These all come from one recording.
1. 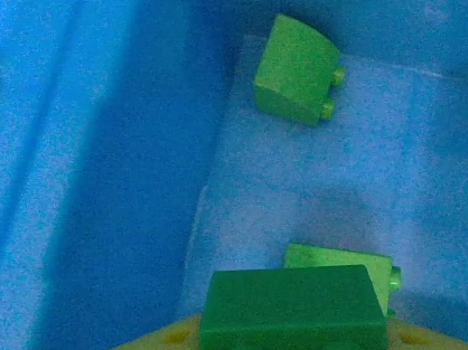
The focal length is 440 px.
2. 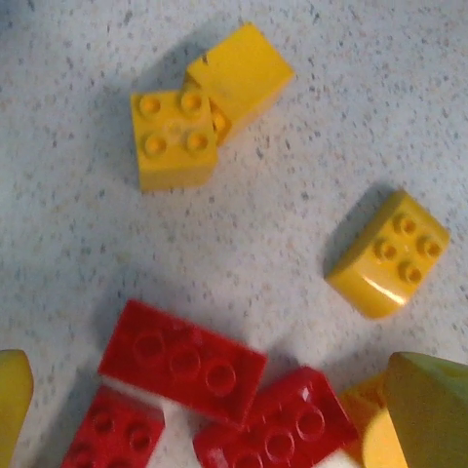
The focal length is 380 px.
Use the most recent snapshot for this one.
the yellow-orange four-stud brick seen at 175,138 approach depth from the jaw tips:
8.2 centimeters.
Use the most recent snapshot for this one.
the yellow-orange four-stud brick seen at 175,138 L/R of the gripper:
Left.
